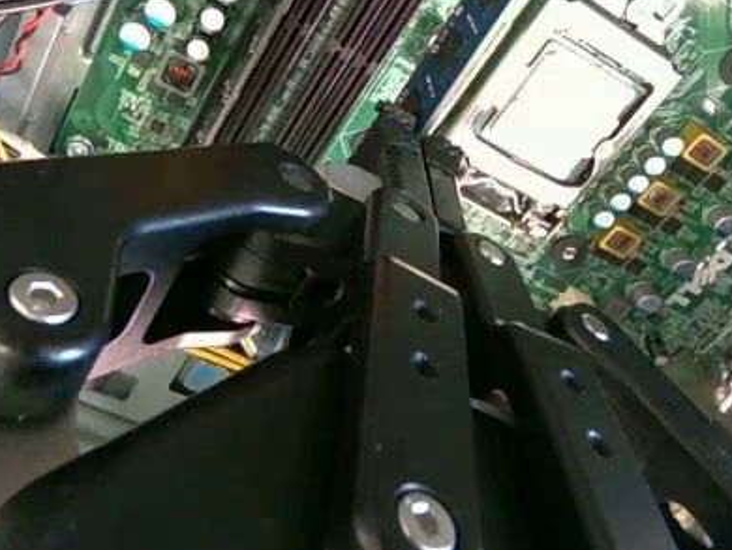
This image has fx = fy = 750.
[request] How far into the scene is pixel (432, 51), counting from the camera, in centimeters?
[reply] 19.7 centimeters
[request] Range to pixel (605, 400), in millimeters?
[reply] 95 millimeters
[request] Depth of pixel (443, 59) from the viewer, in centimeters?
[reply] 19.8 centimeters
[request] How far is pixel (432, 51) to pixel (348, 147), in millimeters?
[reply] 38 millimeters
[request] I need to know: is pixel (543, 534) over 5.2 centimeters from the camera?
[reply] yep
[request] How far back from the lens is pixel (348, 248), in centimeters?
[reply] 11.6 centimeters
